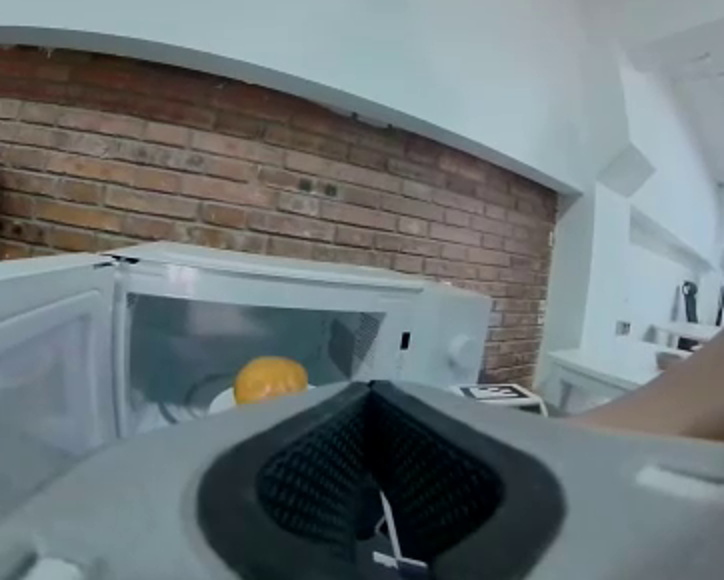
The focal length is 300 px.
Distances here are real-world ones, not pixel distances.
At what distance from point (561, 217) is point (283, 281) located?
4.475ft

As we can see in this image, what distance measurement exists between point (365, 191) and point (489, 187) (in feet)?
1.665

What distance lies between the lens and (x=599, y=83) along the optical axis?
0.934 metres

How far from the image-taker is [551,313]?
4.064ft

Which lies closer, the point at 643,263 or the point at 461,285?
the point at 461,285

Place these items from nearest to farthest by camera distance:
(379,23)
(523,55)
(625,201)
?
(379,23) < (523,55) < (625,201)

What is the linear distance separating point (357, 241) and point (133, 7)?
0.820 metres

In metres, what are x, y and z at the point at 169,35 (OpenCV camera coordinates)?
(-0.429, -0.530, 0.445)

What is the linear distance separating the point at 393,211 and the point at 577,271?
0.884 metres

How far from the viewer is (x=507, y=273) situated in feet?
3.671

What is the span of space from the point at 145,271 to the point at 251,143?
57.0cm

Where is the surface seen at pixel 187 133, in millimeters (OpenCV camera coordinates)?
(-437, -372, 619)

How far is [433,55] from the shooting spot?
697 mm

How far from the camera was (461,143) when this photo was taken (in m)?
0.828

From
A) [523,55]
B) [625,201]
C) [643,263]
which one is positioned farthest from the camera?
[643,263]

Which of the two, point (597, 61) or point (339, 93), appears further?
point (597, 61)

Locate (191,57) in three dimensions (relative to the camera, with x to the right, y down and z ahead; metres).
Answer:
(-0.395, -0.508, 0.503)

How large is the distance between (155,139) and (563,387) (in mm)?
1551

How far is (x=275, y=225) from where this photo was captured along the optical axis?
29.53 inches

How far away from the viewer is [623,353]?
1.074m

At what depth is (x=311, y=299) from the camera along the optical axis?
1.048 ft

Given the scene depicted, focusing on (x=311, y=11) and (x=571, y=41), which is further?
(x=571, y=41)

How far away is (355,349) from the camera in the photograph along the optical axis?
446 millimetres
